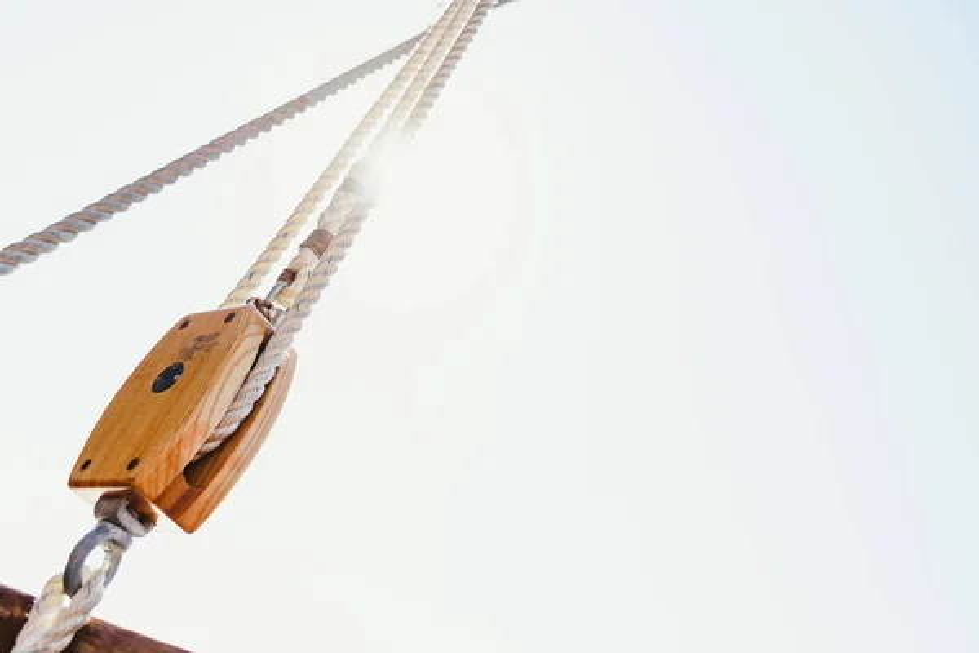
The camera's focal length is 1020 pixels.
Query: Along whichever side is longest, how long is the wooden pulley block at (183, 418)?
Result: about 6.7 inches
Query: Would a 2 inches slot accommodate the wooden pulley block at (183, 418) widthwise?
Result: no
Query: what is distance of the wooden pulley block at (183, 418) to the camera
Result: about 26.6 inches
